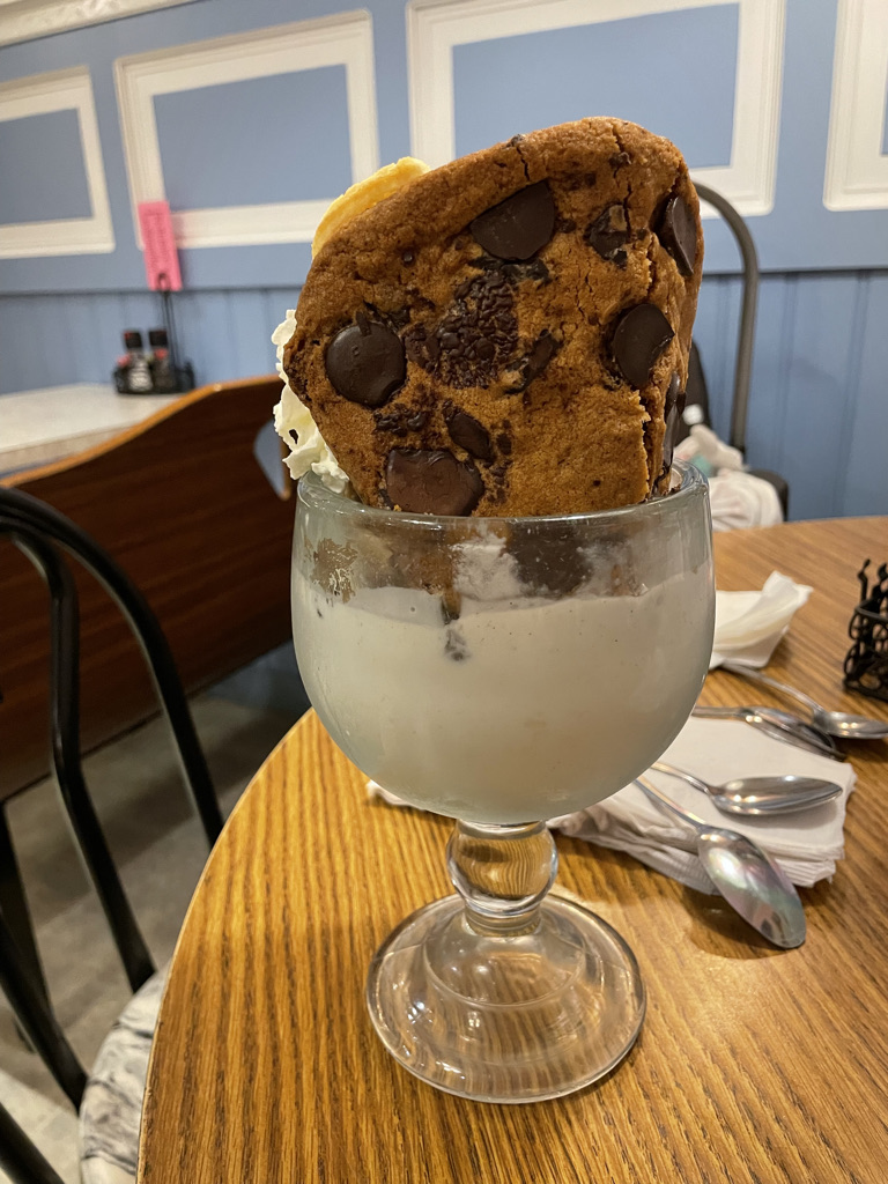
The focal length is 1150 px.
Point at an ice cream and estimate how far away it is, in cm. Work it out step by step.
Position in the image: (502, 687)
Endpoints: (306, 687), (701, 680)
Size in the image = √((701 − 306)² + (687 − 680)²) = 395 px
Physical size ≈ 10.8 cm
Distance from the camera = focal length × physical size ÷ size in the image = 1150 × 10.8 ÷ 395 = 31.4 cm
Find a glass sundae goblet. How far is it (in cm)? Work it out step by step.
Position in the image: (505, 749)
Endpoints: (501, 523), (505, 1100)
Size in the image = √((505 − 501)² + (1100 − 523)²) = 577 px
Physical size ≈ 16.1 cm
Distance from the camera = focal length × physical size ÷ size in the image = 1150 × 16.1 ÷ 577 = 32.1 cm
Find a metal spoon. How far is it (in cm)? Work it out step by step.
Position in the image: (760, 791)
Endpoints: (651, 768), (836, 796)
Size in the image = √((836 − 651)² + (796 − 768)²) = 187 px
Physical size ≈ 7.0 cm
Distance from the camera = focal length × physical size ÷ size in the image = 1150 × 7.0 ÷ 187 = 43.0 cm
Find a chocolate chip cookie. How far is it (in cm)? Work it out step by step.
Position in the image: (508, 328)
Endpoints: (338, 459), (693, 186)
Size in the image = √((693 − 338)² + (459 − 186)²) = 448 px
Physical size ≈ 11.7 cm
Distance from the camera = focal length × physical size ÷ size in the image = 1150 × 11.7 ÷ 448 = 30.0 cm
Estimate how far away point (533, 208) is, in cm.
29.0
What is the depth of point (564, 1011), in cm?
35.3
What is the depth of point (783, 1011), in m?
0.343
